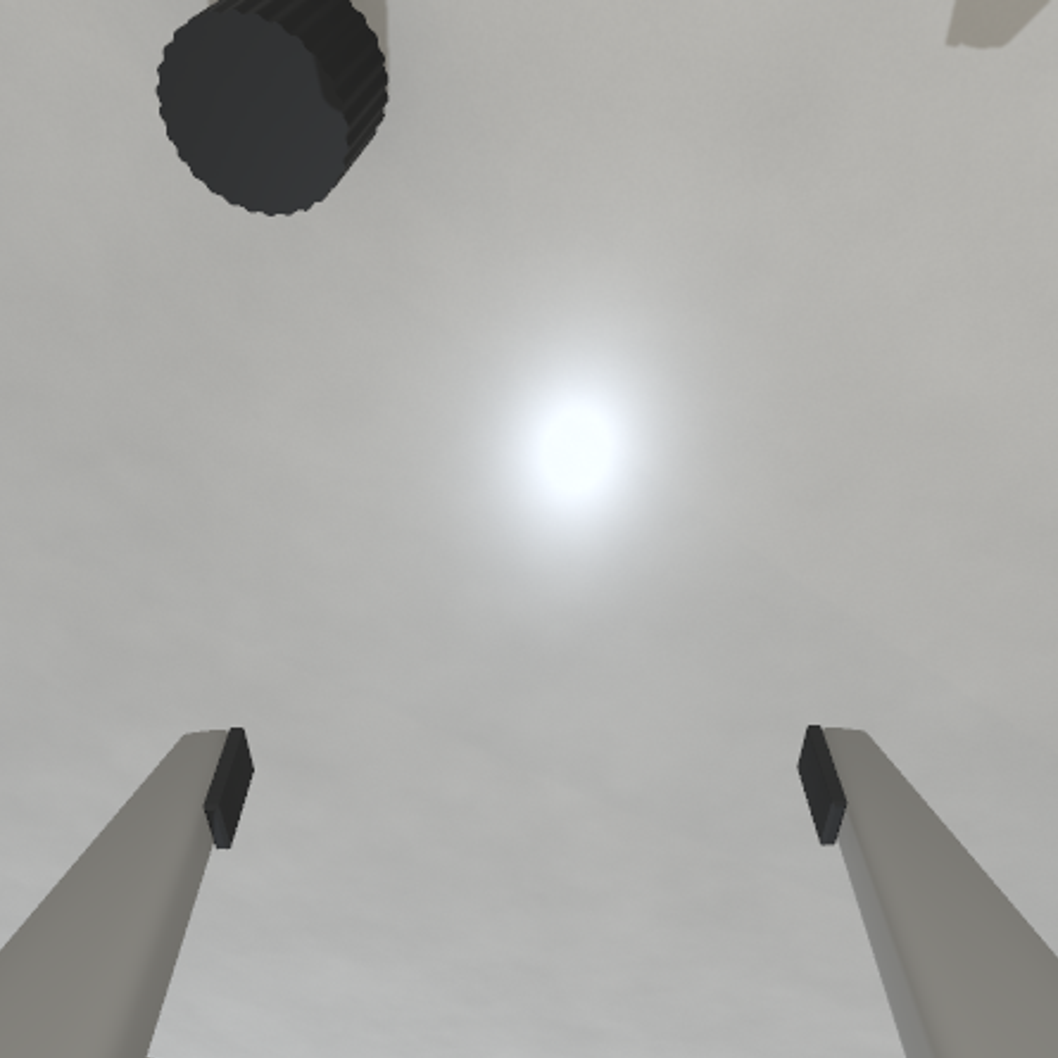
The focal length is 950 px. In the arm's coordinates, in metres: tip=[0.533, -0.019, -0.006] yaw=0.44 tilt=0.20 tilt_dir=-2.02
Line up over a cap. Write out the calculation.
Cap: pixel (272, 98)
Spot straight below the gripper: (595, 387)
Offset right in the picture ≈ -0.050 m
Offset up in the picture ≈ 0.061 m
Picture right, in the arm's axes = (cos(yaw), sin(yaw)) = (cos(0.44), sin(0.44)) = (0.905, 0.426)
Picture up, in the arm's axes = (-sin(yaw), cos(yaw)) = (-0.426, 0.905)
Move = offset right · picture right + offset up · picture up = -0.050 · (0.905, 0.426) + 0.061 · (-0.426, 0.905) = (-0.071, 0.034) m
Goal = tip + move = (0.533, -0.019) + (-0.071, 0.034) = (0.462, 0.015) m
Length of the move = √((-0.071)² + 0.034²) = 0.079 m
Already lined up (within 0.02 m)? 0.079 ≥ 0.02, so no
